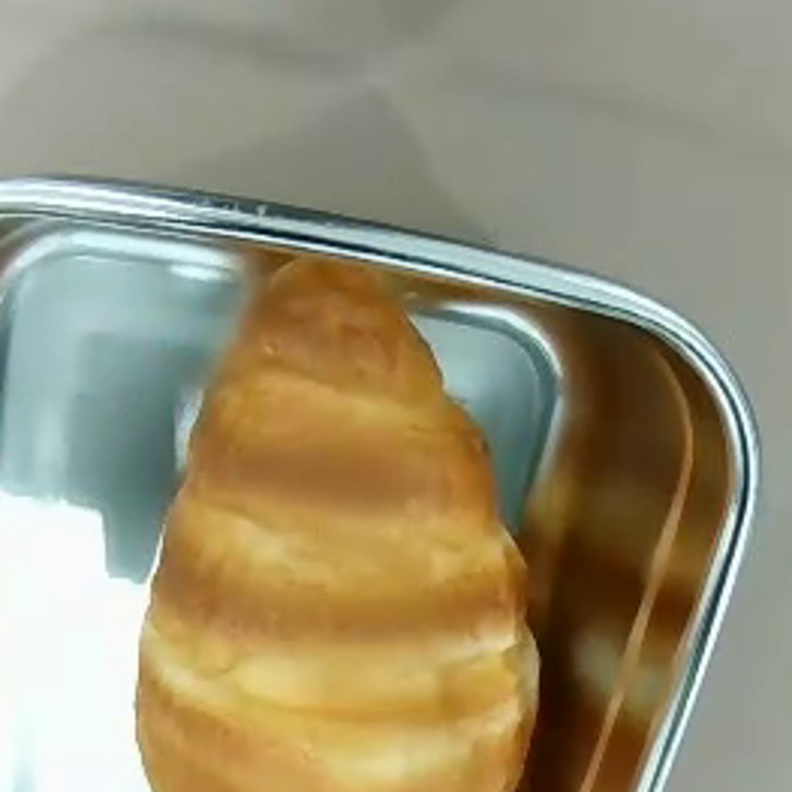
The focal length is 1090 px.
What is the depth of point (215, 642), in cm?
16.0
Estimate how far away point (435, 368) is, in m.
0.16
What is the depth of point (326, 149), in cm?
17.2
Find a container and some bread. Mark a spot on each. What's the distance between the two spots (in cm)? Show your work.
Container: pixel (19, 347), depth ≈ 17.7 cm
Bread: pixel (338, 654), depth ≈ 15.9 cm
Difference in the image plane ≈ 7.3 cm
Depth difference = 17.7 - 15.9 = 1.8 cm
Distance = √(difference in the image plane² + depth difference²) = √(7.3² + 1.8²) = 7.5 cm
